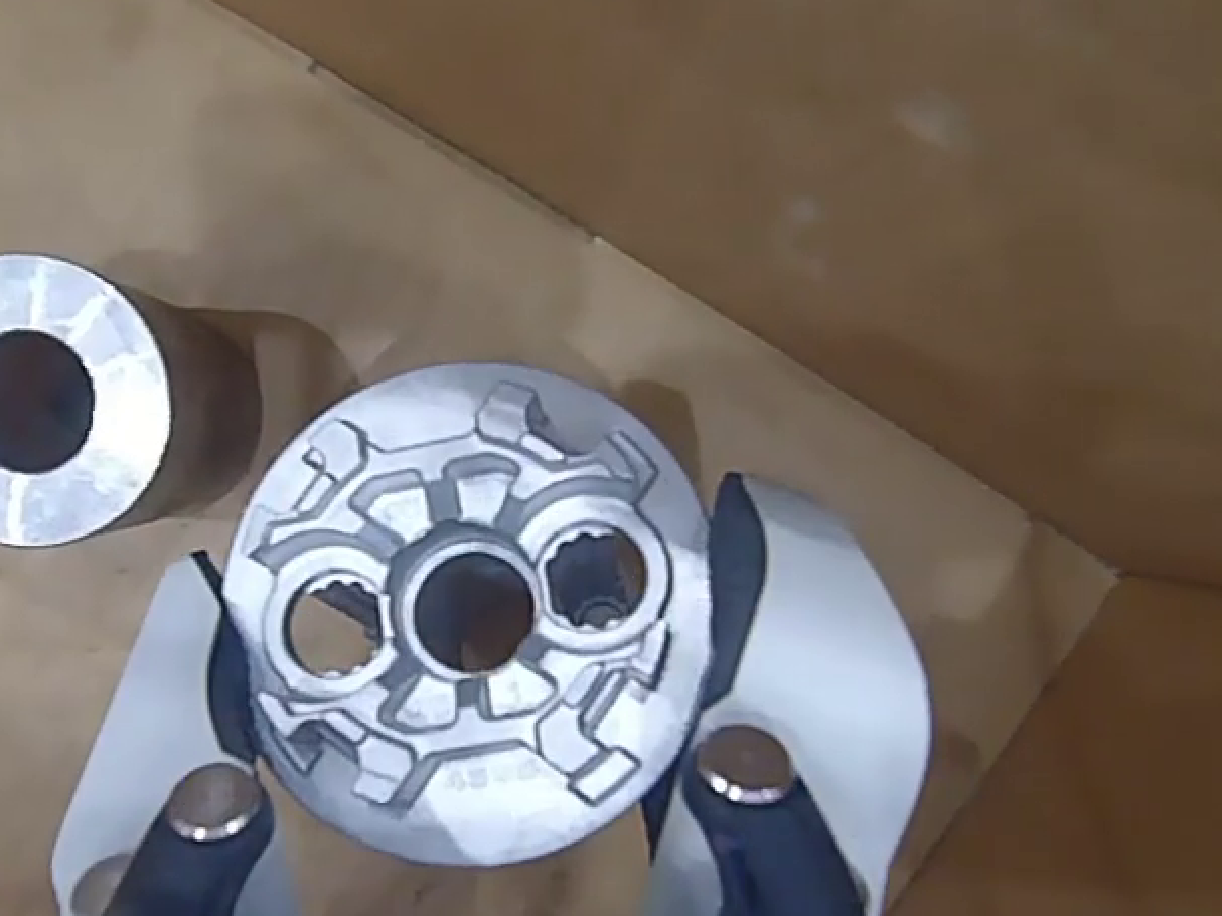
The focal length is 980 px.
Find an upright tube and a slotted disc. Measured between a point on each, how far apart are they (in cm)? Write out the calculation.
Upright tube: at (33, 429), depth ~ 13.7 cm
Slotted disc: at (371, 460), depth ~ 11.1 cm
Difference across the image ~ 5.2 cm
Depth difference = 13.7 - 11.1 = 2.6 cm
Distance = sqrt(difference across the image**2 + depth difference**2) = sqrt(5.2**2 + 2.6**2) = 5.8 cm
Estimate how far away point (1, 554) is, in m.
0.182
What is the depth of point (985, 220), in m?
0.089
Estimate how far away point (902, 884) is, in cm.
18.8
